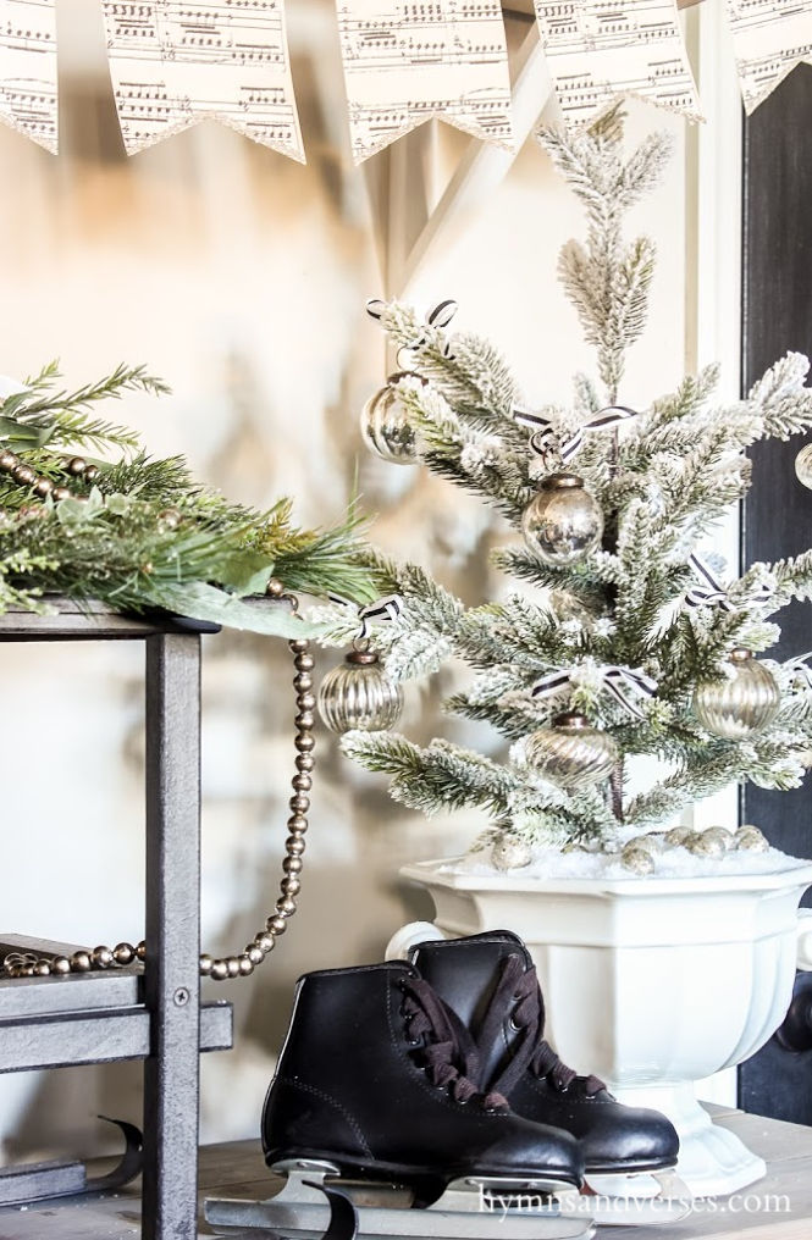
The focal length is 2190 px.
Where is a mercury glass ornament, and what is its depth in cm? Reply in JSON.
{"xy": [572, 752], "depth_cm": 146.1}
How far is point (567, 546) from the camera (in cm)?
148.8
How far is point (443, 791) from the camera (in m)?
1.569
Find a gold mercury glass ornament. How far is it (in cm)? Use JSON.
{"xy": [390, 422], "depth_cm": 163.7}
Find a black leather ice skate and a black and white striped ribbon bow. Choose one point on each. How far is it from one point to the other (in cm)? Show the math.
Black leather ice skate: pixel (395, 1090), depth ~ 138.0 cm
Black and white striped ribbon bow: pixel (611, 684), depth ~ 150.3 cm
Offset in the image plane ~ 29.3 cm
Depth offset = 150.3 - 138.0 = 12.3 cm
Total distance = sqrt(offset in the image plane**2 + depth offset**2) = sqrt(29.3**2 + 12.3**2) = 31.8 cm
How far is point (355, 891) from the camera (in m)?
1.753
